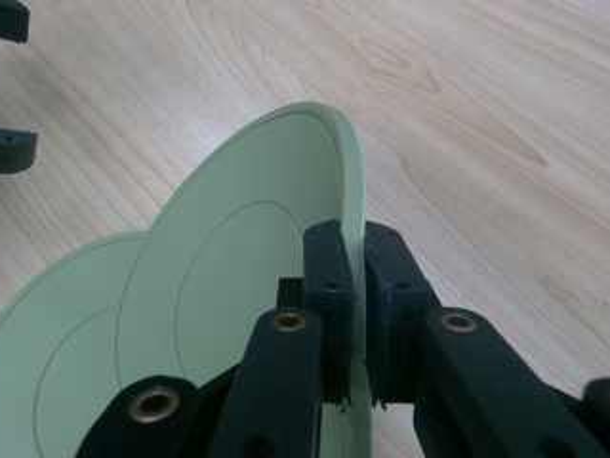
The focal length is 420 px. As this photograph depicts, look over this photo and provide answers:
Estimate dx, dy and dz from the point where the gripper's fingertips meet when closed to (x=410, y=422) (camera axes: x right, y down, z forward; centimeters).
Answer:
(3.7, 7.8, 7.1)

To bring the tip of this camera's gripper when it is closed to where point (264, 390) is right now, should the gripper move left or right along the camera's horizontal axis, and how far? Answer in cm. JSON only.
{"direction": "left", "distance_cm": 1.6}

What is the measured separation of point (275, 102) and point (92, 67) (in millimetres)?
129

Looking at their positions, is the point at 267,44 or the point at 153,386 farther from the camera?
the point at 267,44

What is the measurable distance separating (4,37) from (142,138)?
93 millimetres

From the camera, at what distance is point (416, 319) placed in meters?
0.077

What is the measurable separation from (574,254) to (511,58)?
12.1 centimetres

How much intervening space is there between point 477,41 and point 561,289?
15.3 centimetres

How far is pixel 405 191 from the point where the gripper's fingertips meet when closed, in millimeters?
119

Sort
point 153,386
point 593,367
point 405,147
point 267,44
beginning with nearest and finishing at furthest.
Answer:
point 153,386
point 593,367
point 405,147
point 267,44

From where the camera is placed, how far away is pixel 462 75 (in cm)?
24.1

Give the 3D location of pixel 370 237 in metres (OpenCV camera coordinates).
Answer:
(0.016, 0.002, 0.103)

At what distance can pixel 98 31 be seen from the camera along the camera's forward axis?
28.3 centimetres

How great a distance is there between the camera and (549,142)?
0.221 meters

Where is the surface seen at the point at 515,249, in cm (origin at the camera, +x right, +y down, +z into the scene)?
(10.5, 1.0, 20.3)

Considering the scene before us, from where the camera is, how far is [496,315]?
19.4 cm

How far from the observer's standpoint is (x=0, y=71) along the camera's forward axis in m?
0.280

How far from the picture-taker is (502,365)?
2.39 inches

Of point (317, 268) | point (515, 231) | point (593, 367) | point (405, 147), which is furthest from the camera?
point (405, 147)

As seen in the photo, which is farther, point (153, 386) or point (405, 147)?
point (405, 147)

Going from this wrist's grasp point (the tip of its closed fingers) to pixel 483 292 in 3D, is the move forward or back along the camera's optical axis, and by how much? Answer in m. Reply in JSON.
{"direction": "forward", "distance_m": 0.086}

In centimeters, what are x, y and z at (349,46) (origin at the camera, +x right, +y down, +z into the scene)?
(2.8, -11.3, 25.6)

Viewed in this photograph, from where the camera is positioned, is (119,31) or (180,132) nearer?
(180,132)

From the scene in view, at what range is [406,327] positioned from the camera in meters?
0.078

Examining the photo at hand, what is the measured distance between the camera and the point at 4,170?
0.188 meters

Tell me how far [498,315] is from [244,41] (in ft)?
0.718

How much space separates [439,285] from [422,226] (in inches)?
1.24
